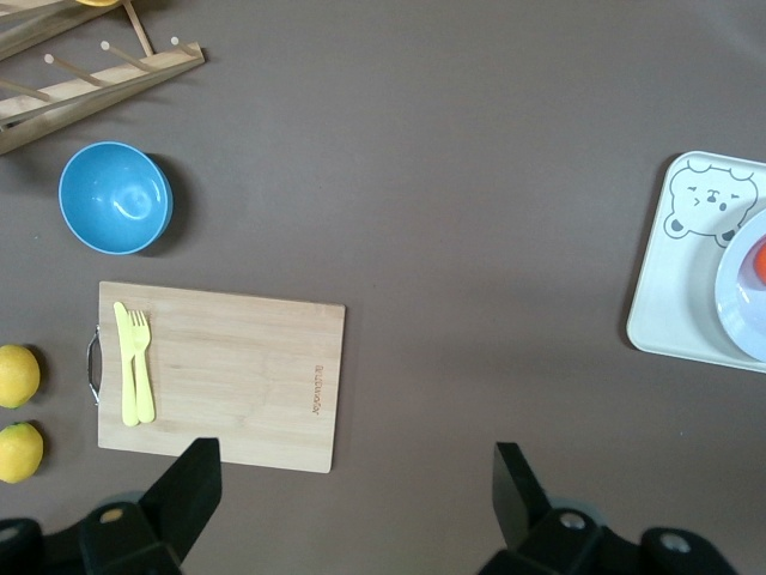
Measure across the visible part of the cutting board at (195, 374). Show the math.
True size ~ 32.3 cm
Opposite edges: (102, 365), (338, 389)
Size in pixels = sqrt((338 - 102)**2 + (389 - 365)**2) = 237 px
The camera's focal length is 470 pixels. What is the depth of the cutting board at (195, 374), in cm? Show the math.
Depth = focal length * true size / size in pixels = 470 * 32.3 / 237 = 64.1 cm
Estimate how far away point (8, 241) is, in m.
0.616
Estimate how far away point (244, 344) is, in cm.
61.8
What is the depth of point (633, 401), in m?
0.639
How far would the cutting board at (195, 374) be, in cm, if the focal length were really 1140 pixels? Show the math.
Depth = focal length * true size / size in pixels = 1140 * 32.3 / 237 = 155.4 cm
